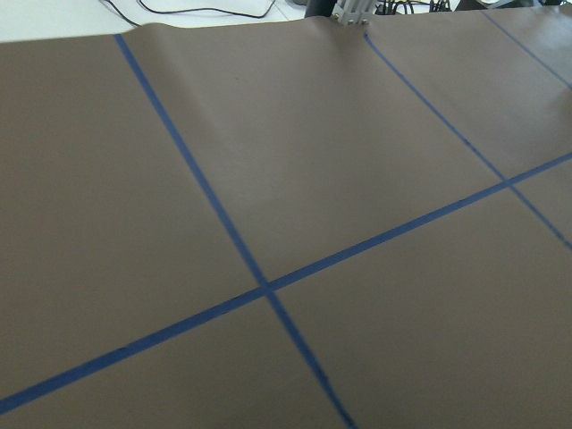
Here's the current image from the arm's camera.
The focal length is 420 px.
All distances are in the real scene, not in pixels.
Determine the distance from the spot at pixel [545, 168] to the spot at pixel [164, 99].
approx. 55 cm
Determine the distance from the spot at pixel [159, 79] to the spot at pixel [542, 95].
approx. 68 cm
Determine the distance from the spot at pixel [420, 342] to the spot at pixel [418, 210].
approx. 17 cm
